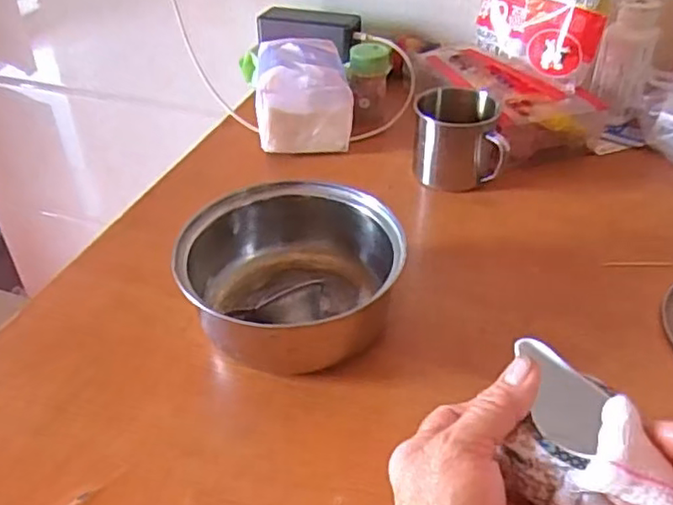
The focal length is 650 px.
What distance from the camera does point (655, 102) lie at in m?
0.72

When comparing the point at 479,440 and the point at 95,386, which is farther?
the point at 95,386

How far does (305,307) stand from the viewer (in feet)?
1.54

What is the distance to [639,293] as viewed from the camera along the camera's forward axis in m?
0.53

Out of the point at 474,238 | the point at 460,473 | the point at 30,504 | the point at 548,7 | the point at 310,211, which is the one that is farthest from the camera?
the point at 548,7

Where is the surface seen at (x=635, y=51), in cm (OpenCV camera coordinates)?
(32.6, -21.8, 70.4)

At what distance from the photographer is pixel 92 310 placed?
0.52 m

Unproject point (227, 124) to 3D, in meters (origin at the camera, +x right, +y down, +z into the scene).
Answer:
(-0.127, -0.150, 0.756)

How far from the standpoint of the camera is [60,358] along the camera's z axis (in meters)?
0.48

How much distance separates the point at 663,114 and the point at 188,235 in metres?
0.52

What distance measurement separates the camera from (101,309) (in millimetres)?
516

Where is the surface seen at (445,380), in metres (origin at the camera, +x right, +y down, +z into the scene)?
(0.078, 0.091, 0.460)

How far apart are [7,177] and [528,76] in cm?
124.0

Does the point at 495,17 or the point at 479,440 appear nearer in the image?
the point at 479,440

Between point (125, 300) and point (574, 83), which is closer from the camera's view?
point (125, 300)

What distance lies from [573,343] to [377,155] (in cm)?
31.0

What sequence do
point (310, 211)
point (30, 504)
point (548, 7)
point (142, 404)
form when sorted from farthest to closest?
point (548, 7) > point (310, 211) > point (142, 404) > point (30, 504)

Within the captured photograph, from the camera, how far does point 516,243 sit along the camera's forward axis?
0.60m

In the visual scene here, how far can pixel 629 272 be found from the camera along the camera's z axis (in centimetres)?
55.7

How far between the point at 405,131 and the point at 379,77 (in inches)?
2.78

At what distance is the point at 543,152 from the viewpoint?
27.39 inches

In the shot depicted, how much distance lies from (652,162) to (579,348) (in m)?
0.33

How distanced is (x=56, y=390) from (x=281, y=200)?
21.2 centimetres
